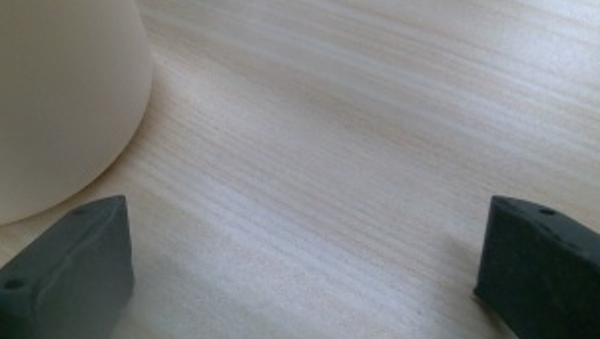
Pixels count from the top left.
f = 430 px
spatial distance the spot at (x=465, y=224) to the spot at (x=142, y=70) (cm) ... 9
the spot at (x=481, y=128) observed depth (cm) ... 13
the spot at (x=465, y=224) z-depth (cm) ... 11
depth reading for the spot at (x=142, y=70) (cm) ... 11
